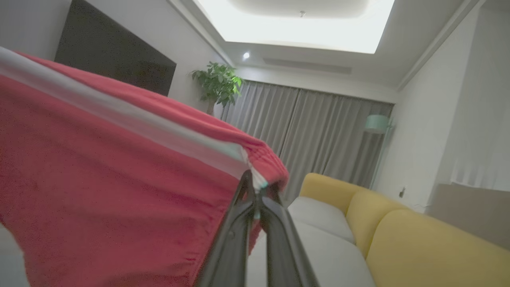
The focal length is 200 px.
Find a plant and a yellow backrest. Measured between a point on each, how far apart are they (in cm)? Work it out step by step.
Plant: at (220, 82), depth ≈ 307.8 cm
Yellow backrest: at (424, 253), depth ≈ 65.7 cm
Difference across the image ≈ 191.5 cm
Depth difference = 307.8 - 65.7 = 242.1 cm
Distance = sqrt(difference across the image^2 + depth difference^2) = sqrt(191.5^2 + 242.1^2) = 308.7 cm
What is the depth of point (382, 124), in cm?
267.5
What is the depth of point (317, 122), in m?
3.524
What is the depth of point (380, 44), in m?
2.333
